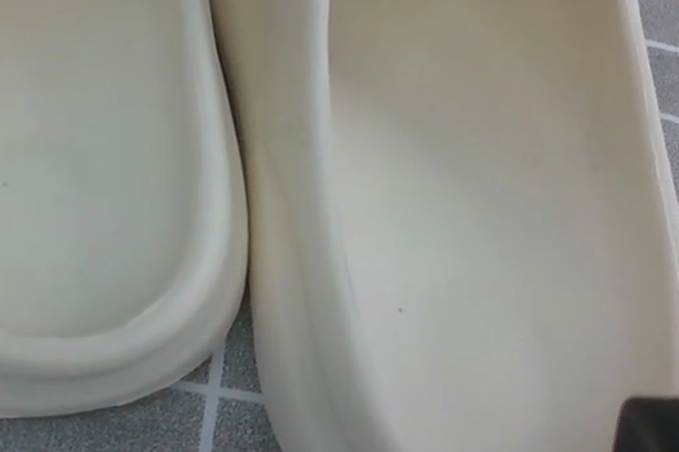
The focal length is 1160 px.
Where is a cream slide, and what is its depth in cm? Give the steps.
Pixel: (476, 187)
Edge pixels: (250, 210), (667, 157)
Size in the image = sqrt((667 - 250)**2 + (210 - 157)**2) = 420 px
True size ~ 9.4 cm
Distance = focal length * true size / size in the image = 1160 * 9.4 / 420 = 26.0 cm
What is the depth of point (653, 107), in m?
0.268
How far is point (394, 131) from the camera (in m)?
0.285
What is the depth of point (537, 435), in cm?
23.0
